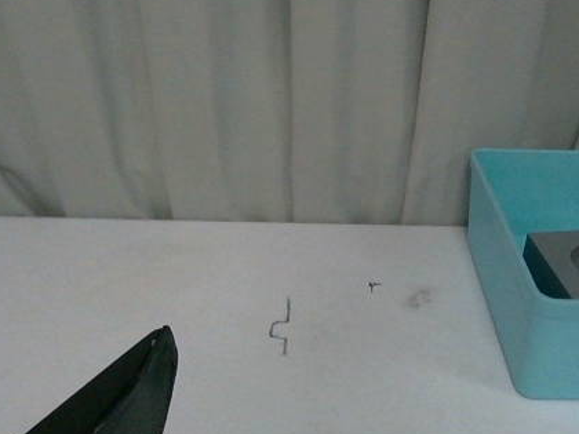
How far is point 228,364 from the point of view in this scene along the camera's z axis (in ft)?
1.455

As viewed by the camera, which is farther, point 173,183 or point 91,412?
point 173,183

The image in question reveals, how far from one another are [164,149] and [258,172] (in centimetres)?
9.7

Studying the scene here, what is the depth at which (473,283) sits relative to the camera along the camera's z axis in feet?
1.686

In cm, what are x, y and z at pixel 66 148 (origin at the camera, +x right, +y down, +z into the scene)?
(-22.4, -7.0, 57.6)

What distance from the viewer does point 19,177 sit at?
2.056ft

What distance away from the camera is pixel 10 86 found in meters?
0.552

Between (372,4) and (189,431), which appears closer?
(189,431)

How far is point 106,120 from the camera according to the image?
1.822 feet

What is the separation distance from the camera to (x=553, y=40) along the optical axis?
1.562 ft

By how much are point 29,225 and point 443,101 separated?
0.463 metres

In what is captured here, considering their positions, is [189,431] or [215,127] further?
[215,127]

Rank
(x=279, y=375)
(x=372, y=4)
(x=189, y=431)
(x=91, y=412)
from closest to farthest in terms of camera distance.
(x=91, y=412), (x=189, y=431), (x=279, y=375), (x=372, y=4)

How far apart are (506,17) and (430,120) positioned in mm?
113

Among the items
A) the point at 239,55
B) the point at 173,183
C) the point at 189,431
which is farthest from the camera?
the point at 173,183

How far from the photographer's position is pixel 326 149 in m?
0.551

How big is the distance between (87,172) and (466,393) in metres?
0.434

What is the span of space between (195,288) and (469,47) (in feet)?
1.089

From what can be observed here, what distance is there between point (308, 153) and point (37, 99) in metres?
0.261

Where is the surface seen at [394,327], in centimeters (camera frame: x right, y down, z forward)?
(9.1, 9.5, 46.8)

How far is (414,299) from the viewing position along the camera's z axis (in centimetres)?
49.8

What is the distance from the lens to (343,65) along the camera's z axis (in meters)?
0.497

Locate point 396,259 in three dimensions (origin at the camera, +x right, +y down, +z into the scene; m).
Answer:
(0.109, 0.043, 0.551)
